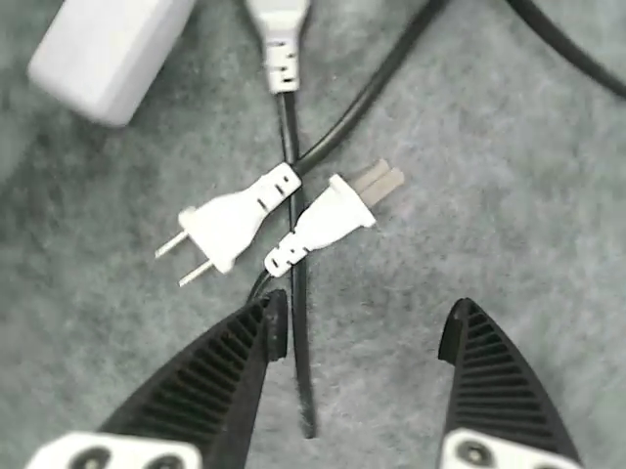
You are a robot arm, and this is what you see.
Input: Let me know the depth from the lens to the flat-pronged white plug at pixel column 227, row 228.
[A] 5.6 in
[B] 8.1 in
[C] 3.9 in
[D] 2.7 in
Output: [A]
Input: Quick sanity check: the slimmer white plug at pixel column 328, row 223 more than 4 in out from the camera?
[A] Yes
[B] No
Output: [A]
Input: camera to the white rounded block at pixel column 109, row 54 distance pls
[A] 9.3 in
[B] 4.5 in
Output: [B]
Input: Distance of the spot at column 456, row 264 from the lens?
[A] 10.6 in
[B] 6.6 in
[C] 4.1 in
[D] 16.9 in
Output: [B]
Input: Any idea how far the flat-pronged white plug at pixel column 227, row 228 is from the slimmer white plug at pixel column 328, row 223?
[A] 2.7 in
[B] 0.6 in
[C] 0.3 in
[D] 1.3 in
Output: [D]
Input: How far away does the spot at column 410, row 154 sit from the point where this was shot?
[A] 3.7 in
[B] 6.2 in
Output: [B]
